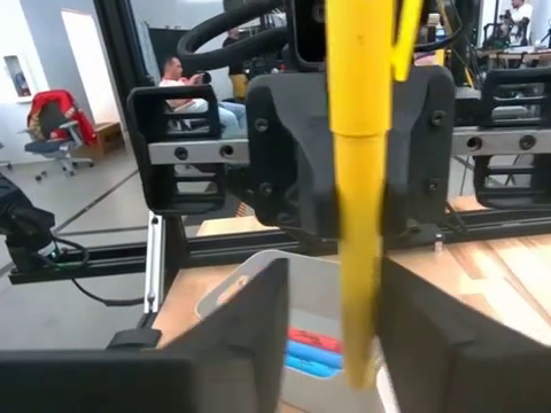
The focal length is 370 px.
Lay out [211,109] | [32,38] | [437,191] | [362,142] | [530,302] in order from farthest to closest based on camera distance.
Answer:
[32,38] → [530,302] → [211,109] → [437,191] → [362,142]

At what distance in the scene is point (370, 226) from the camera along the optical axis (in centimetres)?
8.6

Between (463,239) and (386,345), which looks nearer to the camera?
(386,345)

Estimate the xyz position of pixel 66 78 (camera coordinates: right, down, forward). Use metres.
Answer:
(-2.568, -1.577, 4.706)

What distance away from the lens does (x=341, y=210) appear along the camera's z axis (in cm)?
8.7

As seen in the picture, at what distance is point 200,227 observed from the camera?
0.728m

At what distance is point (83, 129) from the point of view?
15.281 ft

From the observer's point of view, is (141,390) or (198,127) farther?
(198,127)

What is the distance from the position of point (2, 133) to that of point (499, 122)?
5604 millimetres

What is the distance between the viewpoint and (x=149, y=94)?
16.0 cm

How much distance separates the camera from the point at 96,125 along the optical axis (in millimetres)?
4920

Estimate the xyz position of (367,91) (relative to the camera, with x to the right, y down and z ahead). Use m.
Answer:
(0.018, -0.022, 0.071)

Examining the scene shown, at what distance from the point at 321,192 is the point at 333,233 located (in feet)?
0.035

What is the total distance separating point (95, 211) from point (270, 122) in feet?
11.733

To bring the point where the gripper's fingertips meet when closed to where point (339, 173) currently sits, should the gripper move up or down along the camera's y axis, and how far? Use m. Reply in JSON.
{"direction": "up", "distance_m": 0.027}

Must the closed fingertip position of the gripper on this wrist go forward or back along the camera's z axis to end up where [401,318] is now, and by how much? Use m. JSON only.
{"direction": "back", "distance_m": 0.026}

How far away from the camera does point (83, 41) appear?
4.677 meters

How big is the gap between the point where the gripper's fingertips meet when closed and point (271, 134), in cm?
6.1

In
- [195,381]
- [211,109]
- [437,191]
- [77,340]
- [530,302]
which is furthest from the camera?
[77,340]

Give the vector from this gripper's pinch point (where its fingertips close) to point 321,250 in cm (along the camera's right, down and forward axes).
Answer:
(5.9, 5.2, 48.9)

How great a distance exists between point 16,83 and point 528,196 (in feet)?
18.178

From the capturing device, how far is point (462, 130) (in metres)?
0.150

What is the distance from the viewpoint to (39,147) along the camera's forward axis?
454.0cm

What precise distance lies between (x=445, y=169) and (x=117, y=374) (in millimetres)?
133

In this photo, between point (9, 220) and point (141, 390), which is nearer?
point (141, 390)

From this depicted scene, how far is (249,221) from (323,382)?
1.477 feet

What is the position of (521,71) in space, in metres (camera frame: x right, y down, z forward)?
(0.100, -0.055, 0.144)
